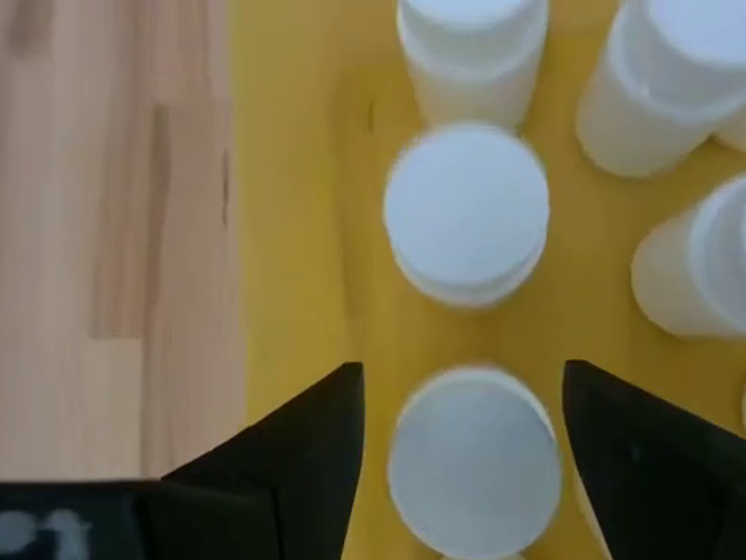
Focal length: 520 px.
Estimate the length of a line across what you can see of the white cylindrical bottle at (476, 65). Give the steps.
Physical size ≈ 3.5 cm
Edges: (409, 65), (537, 65)
Apparent size = 537 − 409 = 128 px
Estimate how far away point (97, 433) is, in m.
0.192
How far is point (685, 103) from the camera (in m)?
0.121
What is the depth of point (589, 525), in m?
0.169
